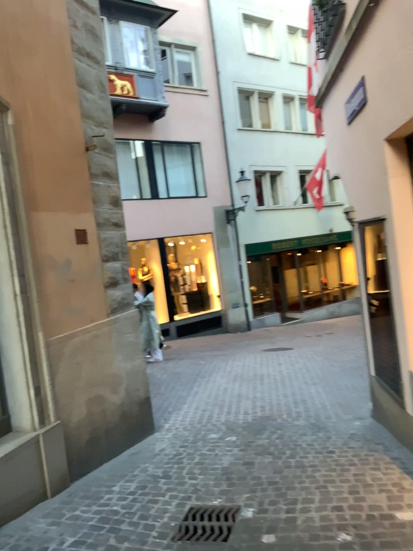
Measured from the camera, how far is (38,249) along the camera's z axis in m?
3.68

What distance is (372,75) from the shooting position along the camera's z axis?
3521mm

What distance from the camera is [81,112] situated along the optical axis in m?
4.44

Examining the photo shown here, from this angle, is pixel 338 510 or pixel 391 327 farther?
pixel 391 327

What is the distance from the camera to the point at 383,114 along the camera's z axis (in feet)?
10.9

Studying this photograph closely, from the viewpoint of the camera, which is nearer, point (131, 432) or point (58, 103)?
point (58, 103)

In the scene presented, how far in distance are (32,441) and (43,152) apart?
2.26m

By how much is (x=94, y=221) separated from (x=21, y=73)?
4.68ft

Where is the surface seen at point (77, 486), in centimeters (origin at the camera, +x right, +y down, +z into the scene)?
(-101, 171, 365)

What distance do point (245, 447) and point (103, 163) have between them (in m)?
3.08

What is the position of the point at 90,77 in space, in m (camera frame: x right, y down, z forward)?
(-1.16, -1.93, 4.66)

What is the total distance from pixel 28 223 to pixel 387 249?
281 centimetres

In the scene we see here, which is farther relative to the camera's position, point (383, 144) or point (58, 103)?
point (58, 103)

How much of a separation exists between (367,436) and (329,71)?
3718 mm

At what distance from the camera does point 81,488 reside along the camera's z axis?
11.8 ft

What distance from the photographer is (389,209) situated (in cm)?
349

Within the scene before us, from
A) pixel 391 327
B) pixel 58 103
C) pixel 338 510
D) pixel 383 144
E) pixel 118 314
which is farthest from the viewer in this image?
pixel 118 314

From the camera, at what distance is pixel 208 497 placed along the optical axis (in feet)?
10.9

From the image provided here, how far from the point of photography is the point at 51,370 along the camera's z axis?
145 inches

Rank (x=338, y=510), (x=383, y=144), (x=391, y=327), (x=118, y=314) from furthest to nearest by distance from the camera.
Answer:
(x=118, y=314)
(x=391, y=327)
(x=383, y=144)
(x=338, y=510)

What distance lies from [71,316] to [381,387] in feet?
9.41

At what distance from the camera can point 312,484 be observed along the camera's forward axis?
3330mm

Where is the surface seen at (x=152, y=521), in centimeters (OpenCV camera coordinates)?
(-35, 165, 304)
